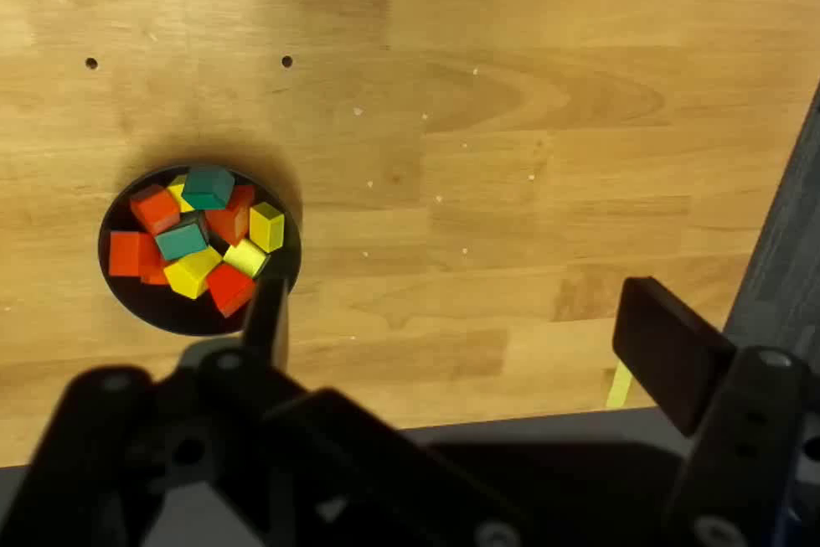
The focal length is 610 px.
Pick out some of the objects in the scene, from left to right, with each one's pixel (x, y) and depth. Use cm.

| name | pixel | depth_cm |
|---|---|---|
| red block | [125, 247] | 54.5 |
| red block | [152, 206] | 53.1 |
| red block | [152, 264] | 56.4 |
| black bowl | [159, 306] | 57.3 |
| yellow block | [187, 276] | 55.9 |
| green block | [188, 236] | 54.7 |
| green block | [207, 188] | 52.5 |
| red block | [229, 288] | 56.7 |
| red block | [231, 223] | 54.5 |
| yellow block | [246, 257] | 56.3 |
| yellow block | [266, 222] | 54.2 |
| yellow block | [622, 379] | 76.0 |

